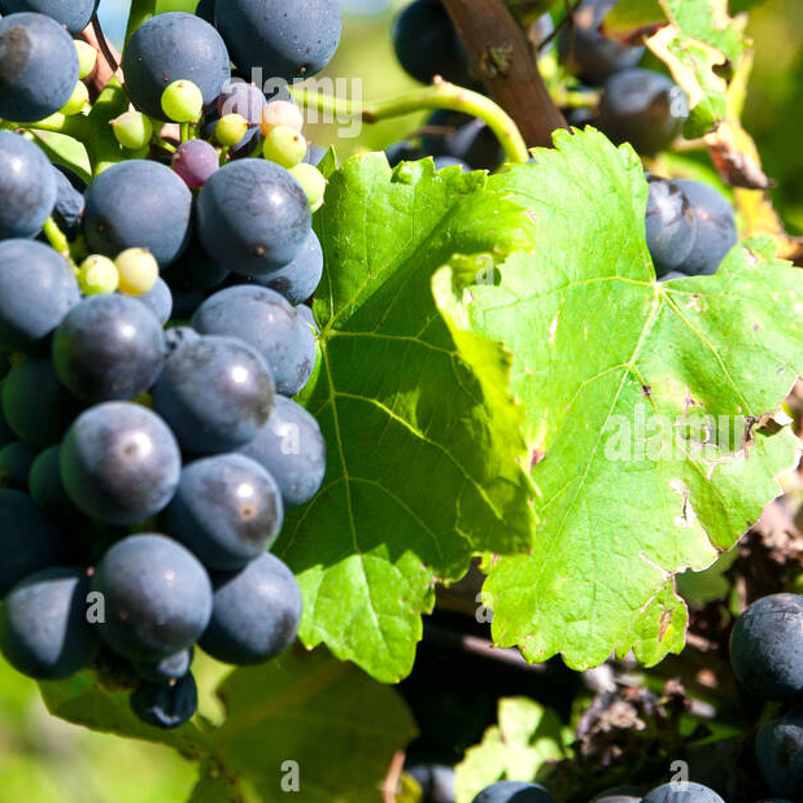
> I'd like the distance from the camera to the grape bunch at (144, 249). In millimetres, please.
I'd say 275 millimetres.
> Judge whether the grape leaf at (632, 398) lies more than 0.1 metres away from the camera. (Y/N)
Y
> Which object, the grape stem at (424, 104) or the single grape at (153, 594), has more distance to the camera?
The grape stem is more distant.
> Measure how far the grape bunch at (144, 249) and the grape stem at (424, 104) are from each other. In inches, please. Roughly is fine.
I get 3 inches.
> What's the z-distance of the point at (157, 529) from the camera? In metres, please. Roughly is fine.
Roughly 0.26 metres from the viewpoint.
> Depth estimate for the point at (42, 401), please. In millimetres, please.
Somewhere near 265 millimetres.
